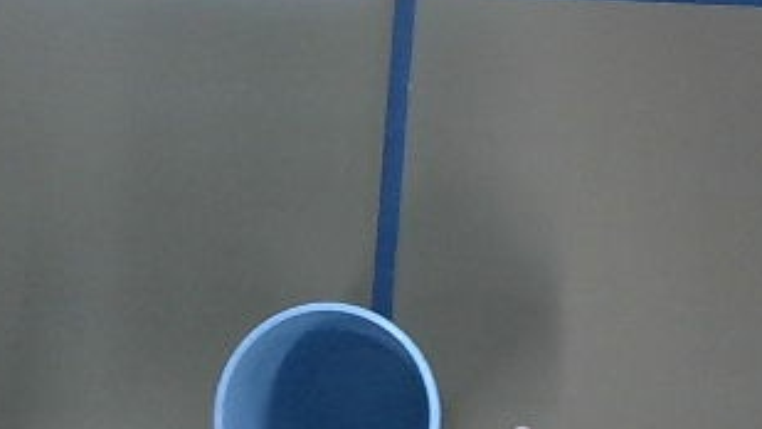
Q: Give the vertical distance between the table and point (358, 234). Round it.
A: Its height is 0.00 m.
